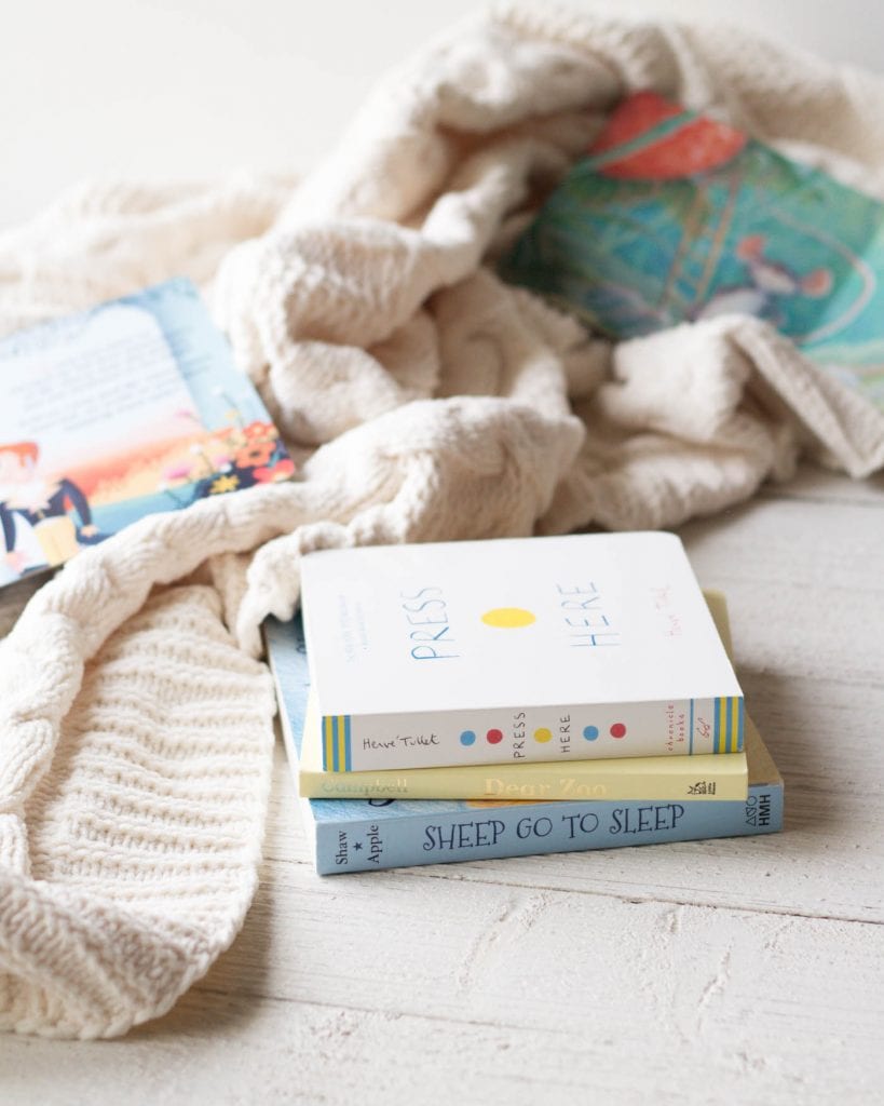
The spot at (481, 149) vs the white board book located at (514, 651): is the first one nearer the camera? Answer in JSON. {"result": false}
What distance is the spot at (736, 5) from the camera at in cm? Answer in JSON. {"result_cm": 119.1}
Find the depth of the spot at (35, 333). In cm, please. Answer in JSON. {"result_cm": 104.9}
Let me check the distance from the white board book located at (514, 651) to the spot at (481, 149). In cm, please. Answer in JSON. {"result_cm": 43.0}
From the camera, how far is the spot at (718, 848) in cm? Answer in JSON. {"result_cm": 80.4}
